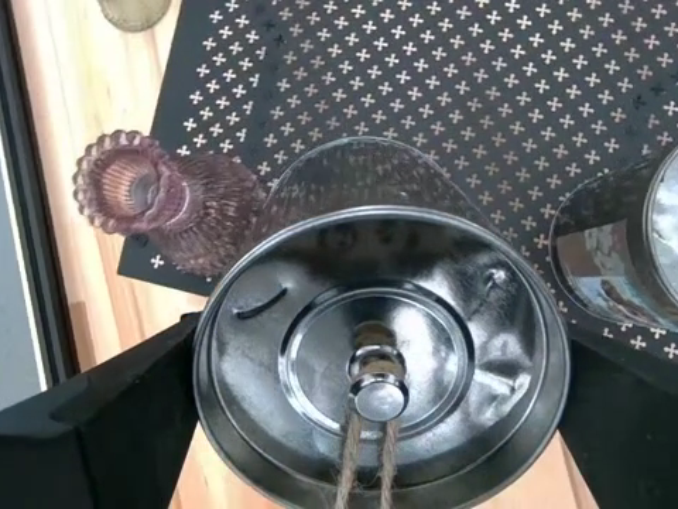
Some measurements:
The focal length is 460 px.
Does the spot at pixel (233,54) appear closer to the camera than the spot at pixel (334,324) in this picture? Format: JSON

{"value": false}

How far does the spot at pixel (334,324) sit from the silver holder at (382,371)? [inches] Format: JSON

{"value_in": 0.5}

What's the depth of the silver holder at (382,371) in this frame? [inches] Format: JSON

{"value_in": 3.2}

How far away does the spot at pixel (609,365) sit from the point where this was shot? [inches] Format: JSON

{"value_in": 3.1}

For the spot at pixel (41,132) and the spot at pixel (308,444), whose distance to the camera is larger? Format: JSON

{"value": "spot at pixel (41,132)"}

Could you check if the spot at pixel (449,238) is closer to the camera than 5 inches? Format: JSON

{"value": true}

